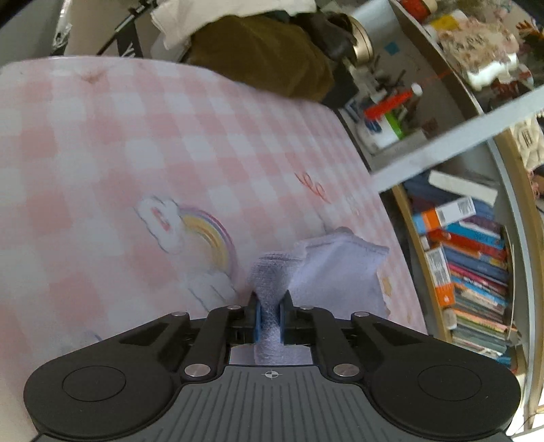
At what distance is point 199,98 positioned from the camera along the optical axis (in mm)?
213

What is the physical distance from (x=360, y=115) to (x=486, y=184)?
330mm

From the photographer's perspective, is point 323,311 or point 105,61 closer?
point 323,311

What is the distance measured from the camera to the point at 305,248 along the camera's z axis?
160 millimetres

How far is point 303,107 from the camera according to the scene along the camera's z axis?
0.379m

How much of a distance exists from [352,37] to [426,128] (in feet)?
1.199

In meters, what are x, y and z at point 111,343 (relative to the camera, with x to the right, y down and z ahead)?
(-0.051, 0.034, 0.063)

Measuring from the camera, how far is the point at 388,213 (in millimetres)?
564

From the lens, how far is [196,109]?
0.675 feet

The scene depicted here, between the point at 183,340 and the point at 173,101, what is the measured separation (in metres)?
0.198

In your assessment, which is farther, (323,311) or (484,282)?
(484,282)

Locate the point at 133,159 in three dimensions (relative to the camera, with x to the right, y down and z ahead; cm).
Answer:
(-9.5, -5.1, 14.9)

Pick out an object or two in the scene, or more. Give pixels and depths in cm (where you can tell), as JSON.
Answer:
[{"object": "smooth printed cotton bedsheet", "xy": [135, 135], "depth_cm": 15.4}, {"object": "bunched lilac cloth", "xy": [335, 268]}]

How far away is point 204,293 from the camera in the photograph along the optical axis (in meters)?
0.156

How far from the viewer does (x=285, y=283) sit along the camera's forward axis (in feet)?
0.448

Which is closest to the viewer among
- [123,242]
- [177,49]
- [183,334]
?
[183,334]

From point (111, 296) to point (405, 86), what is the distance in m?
0.828

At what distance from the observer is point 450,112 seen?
1.797ft
